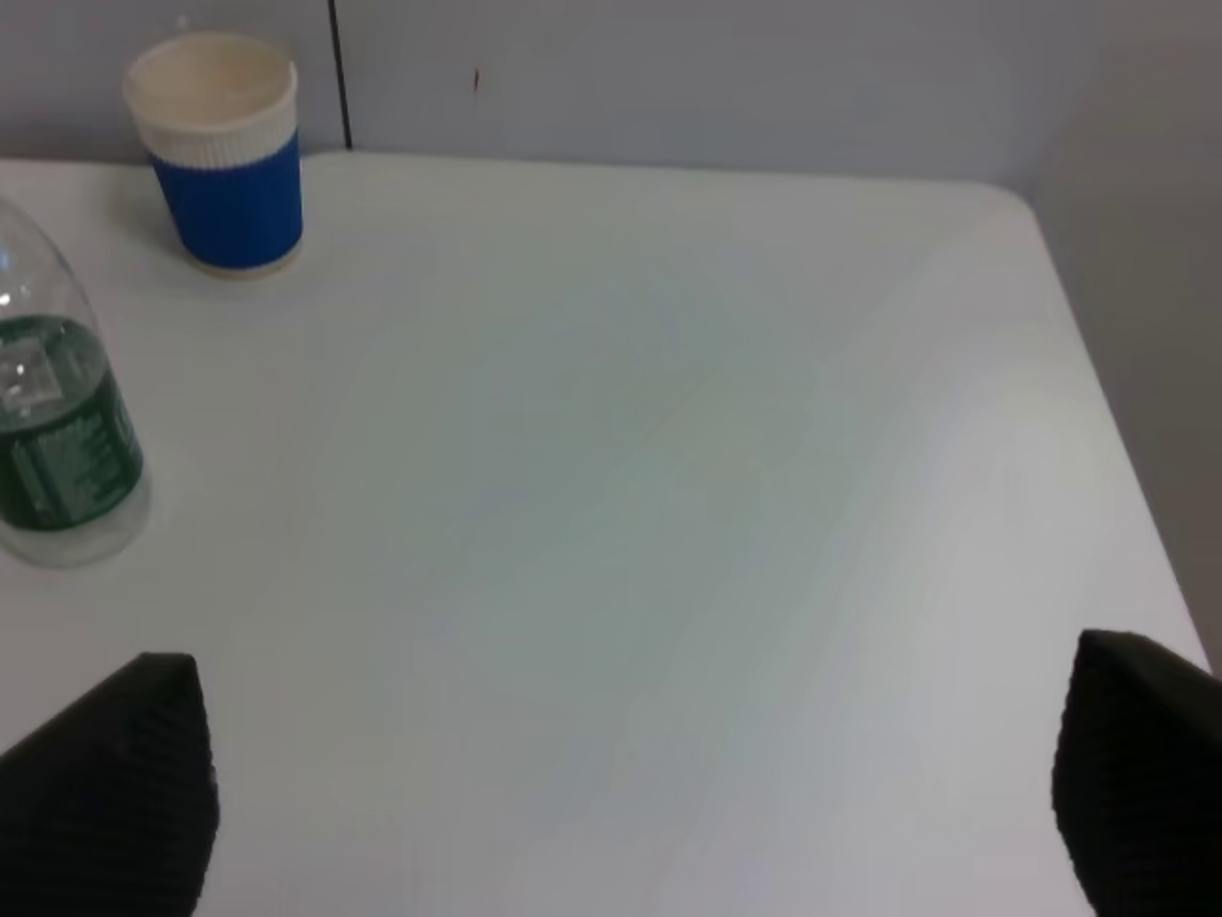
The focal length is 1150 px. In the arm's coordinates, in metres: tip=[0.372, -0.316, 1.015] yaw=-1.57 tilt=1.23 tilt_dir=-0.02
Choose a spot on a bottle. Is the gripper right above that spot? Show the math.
Bottle: at (60, 440)
Spot straight below the gripper: below the picture
Offset right in the picture ≈ -0.179 m
Offset up in the picture ≈ 0.228 m
Picture right, in the arm's axes = (cos(yaw), sin(yaw)) = (cos(-1.57), sin(-1.57)) = (0.001, -1.000)
Picture up, in the arm's axes = (-sin(yaw), cos(yaw)) = (1.000, 0.001)
Move = offset right · picture right + offset up · picture up = -0.179 · (0.001, -1.000) + 0.228 · (1.000, 0.001) = (0.228, 0.179) m
Goal = tip + move = (0.372, -0.316) + (0.228, 0.179) = (0.600, -0.137) m
Length of the move = √(0.228² + 0.179²) = 0.290 m
Lined up (within 0.02 m)? 0.290 ≥ 0.02, so no
